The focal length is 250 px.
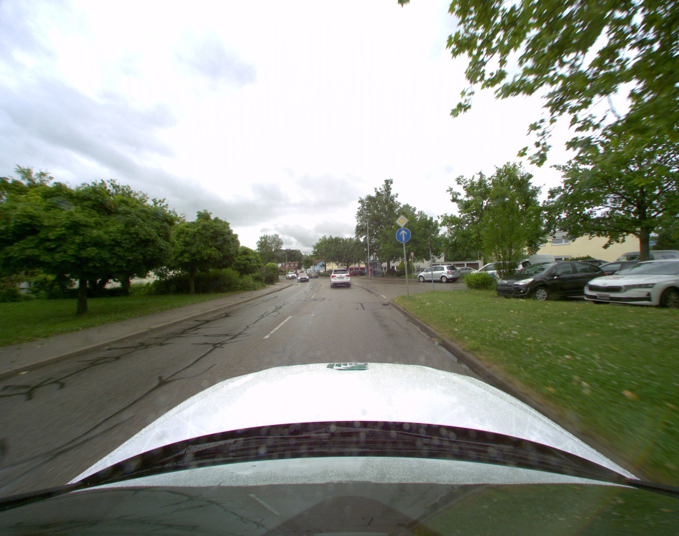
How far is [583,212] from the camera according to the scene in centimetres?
1661

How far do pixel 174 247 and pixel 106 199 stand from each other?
2.80m

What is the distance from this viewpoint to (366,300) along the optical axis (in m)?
12.1

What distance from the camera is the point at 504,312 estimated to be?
6.25 meters

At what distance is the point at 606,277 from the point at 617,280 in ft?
1.75

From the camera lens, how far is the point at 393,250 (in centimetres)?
3054

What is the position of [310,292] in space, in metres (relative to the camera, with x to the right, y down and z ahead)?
(-2.37, 1.84, 17.89)

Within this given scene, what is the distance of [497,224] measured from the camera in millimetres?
12697

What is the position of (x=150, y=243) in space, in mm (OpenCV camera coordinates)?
(-7405, -868, 9707)

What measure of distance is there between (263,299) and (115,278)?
265 inches

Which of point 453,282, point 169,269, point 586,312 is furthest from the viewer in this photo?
point 453,282

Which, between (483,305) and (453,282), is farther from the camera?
(453,282)

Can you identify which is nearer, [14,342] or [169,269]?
[14,342]

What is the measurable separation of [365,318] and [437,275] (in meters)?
17.8

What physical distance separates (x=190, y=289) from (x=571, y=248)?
150ft

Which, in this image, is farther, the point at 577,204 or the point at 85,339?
the point at 577,204

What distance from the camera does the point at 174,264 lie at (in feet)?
47.1

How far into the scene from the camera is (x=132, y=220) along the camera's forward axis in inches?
363

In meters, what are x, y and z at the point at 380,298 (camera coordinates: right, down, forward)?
(1.81, 1.58, 12.81)

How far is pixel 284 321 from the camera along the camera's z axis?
760 cm

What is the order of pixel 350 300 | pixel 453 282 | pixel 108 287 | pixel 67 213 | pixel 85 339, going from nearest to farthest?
1. pixel 85 339
2. pixel 67 213
3. pixel 350 300
4. pixel 108 287
5. pixel 453 282

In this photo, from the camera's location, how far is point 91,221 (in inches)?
328

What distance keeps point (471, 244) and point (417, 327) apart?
2007 cm
